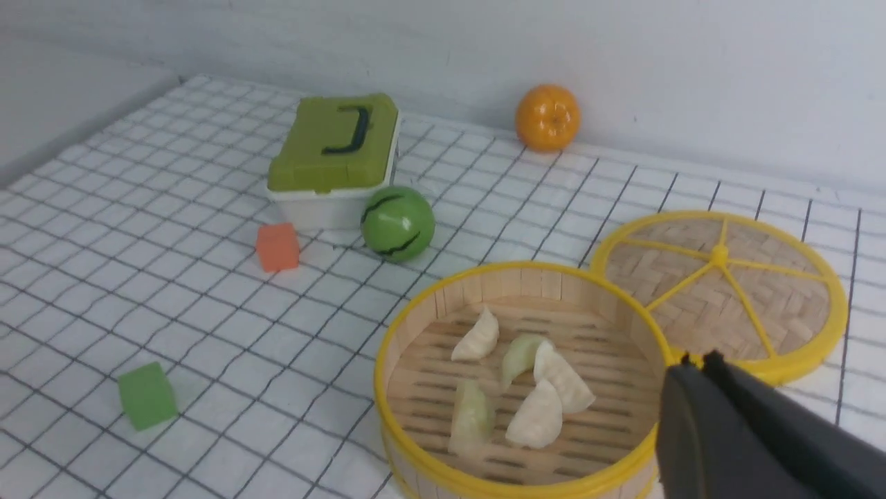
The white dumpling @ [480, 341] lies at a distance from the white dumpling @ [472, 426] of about 8.0 cm.
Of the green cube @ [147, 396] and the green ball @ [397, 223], the green ball is taller.
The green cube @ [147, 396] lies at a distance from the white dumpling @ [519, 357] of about 30.6 cm.
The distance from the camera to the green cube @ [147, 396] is 51.7 cm.
